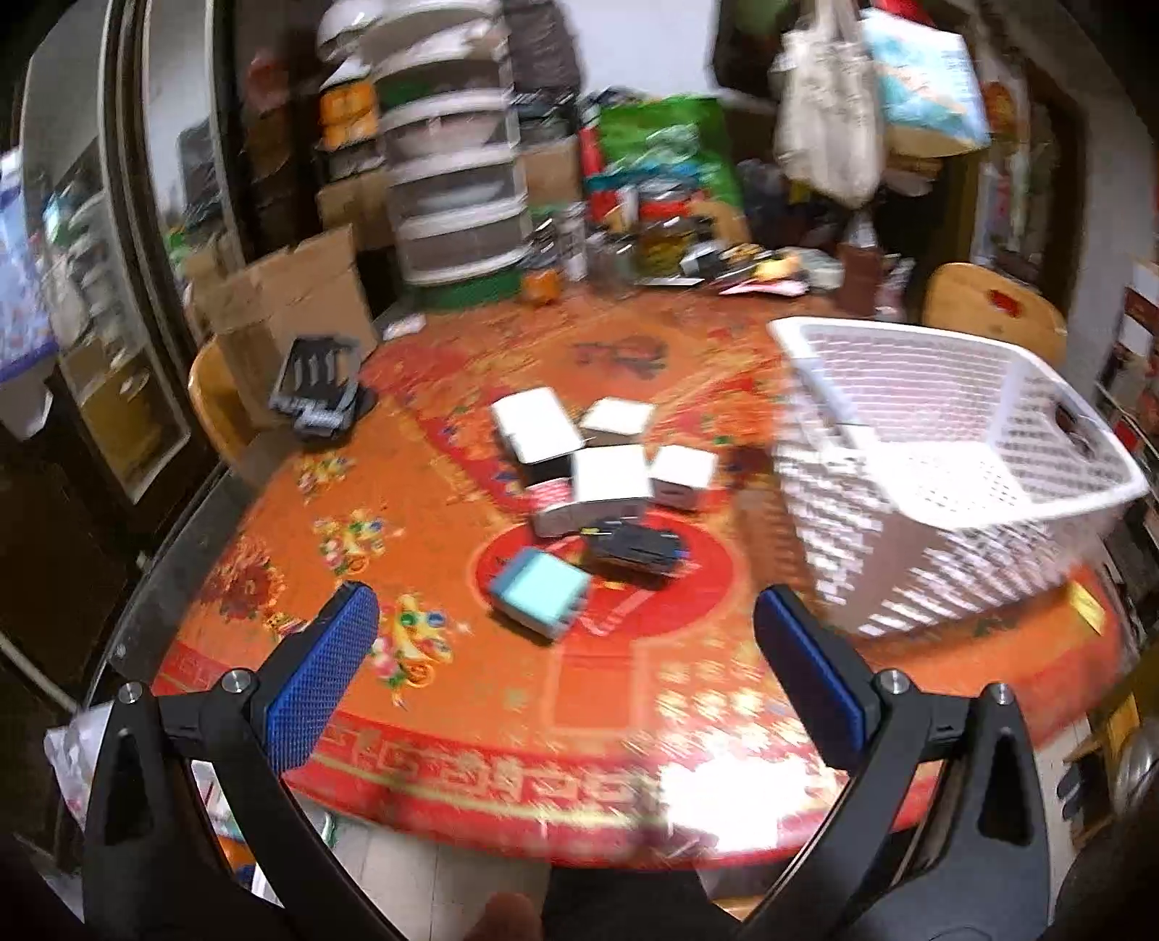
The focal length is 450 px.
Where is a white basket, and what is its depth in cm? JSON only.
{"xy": [939, 494], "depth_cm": 28.4}
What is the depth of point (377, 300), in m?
1.148
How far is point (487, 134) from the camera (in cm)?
61.0
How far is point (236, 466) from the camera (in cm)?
43.5
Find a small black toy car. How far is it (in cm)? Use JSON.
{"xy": [625, 543], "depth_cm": 27.7}
